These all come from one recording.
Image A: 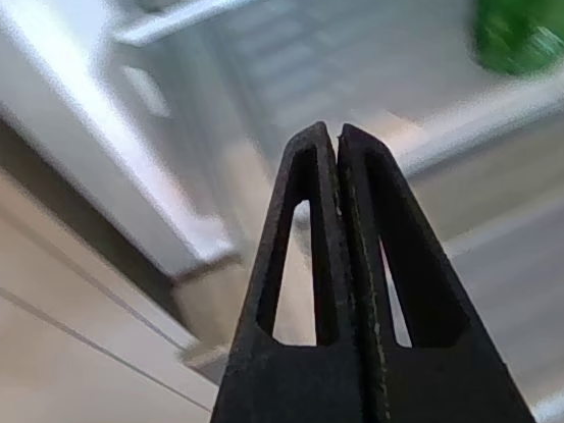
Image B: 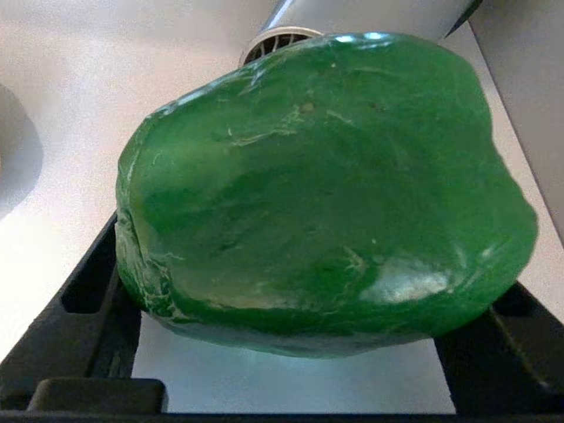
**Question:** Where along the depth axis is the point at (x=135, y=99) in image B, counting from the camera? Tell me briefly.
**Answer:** I'd estimate 5.7 inches.

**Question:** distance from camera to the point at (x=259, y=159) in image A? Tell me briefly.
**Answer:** The depth is 16.6 inches.

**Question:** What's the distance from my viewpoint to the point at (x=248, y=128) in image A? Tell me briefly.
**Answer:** Around 17.4 inches.

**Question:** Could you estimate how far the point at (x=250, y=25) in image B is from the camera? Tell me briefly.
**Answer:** It's roughly 7.1 inches from the lens.

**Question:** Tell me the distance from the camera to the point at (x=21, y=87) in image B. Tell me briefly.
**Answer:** Looks like 5.4 inches.

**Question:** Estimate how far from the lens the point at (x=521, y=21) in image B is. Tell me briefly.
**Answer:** Roughly 6.8 inches from the viewpoint.

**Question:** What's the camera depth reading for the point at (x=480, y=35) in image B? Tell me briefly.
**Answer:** 7.7 inches.

